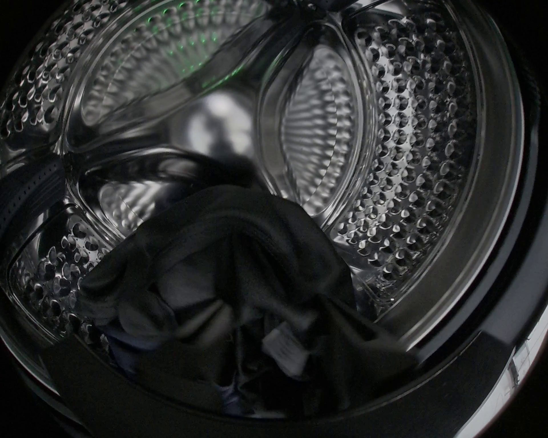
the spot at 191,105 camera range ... 11.7 centimetres.
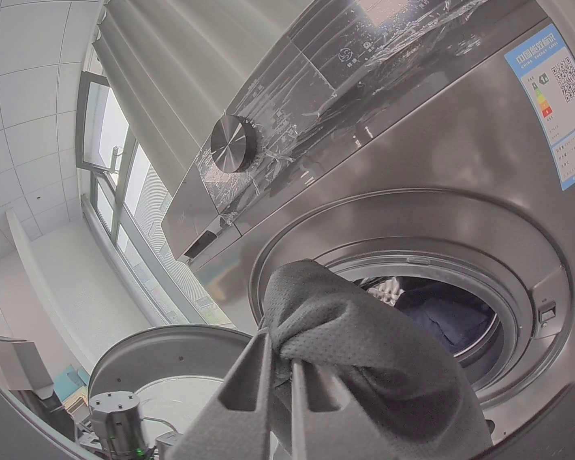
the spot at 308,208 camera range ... 20.4 centimetres.
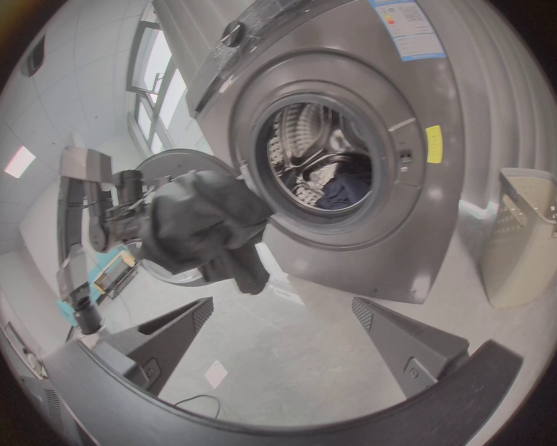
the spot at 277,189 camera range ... 45.1 centimetres.
